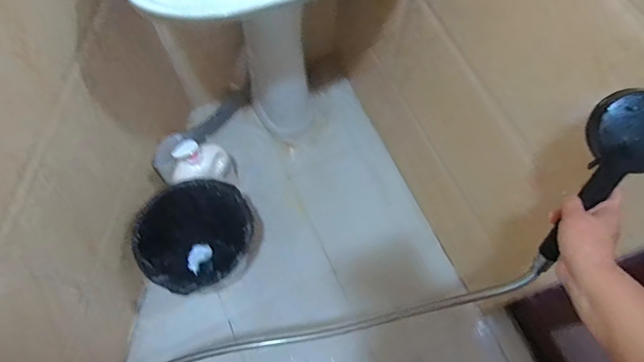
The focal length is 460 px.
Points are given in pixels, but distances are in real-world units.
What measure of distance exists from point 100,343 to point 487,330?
0.902 metres

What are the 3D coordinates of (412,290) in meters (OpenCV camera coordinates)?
(0.243, 0.290, 1.231)

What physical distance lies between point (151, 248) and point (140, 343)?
0.251m

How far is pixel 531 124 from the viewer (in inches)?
28.10

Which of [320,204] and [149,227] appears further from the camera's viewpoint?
[320,204]

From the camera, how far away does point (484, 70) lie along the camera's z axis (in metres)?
0.773

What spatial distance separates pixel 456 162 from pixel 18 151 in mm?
801

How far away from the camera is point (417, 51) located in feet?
3.127

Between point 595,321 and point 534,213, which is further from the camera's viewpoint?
point 534,213

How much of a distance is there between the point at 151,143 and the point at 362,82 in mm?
603

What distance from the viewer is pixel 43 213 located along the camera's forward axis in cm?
76.3

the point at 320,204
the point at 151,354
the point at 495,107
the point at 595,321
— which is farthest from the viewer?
the point at 320,204

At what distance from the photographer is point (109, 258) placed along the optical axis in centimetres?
100.4

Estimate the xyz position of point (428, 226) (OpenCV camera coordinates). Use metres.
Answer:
(0.305, 0.128, 1.306)

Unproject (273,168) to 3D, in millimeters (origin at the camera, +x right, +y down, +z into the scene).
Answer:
(-138, -36, 1361)

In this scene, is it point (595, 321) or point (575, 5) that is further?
point (575, 5)

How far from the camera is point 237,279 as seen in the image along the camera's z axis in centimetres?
124.0

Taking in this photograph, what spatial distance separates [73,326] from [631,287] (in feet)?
2.983

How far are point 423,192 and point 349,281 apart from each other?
1.023 feet

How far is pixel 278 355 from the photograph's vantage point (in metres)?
1.183

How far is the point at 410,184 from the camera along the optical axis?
1.324 metres

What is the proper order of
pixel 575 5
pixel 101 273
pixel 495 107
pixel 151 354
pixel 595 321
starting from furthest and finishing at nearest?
pixel 151 354 → pixel 101 273 → pixel 495 107 → pixel 575 5 → pixel 595 321

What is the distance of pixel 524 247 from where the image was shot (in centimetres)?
88.7
